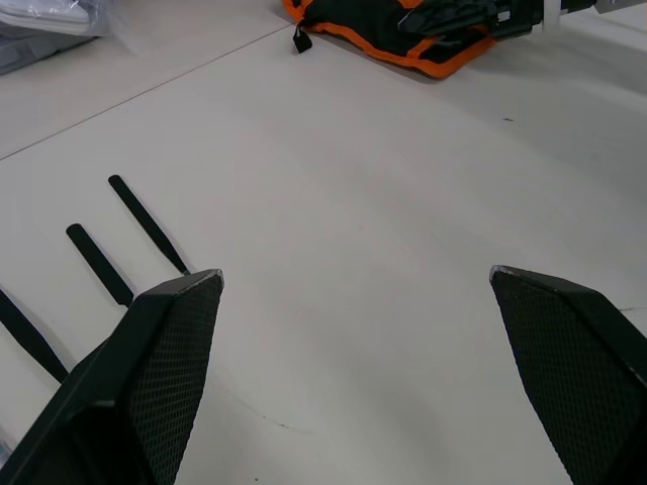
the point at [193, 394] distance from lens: 82 millimetres
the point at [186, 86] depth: 337 millimetres
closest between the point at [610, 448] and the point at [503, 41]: The point at [610, 448]
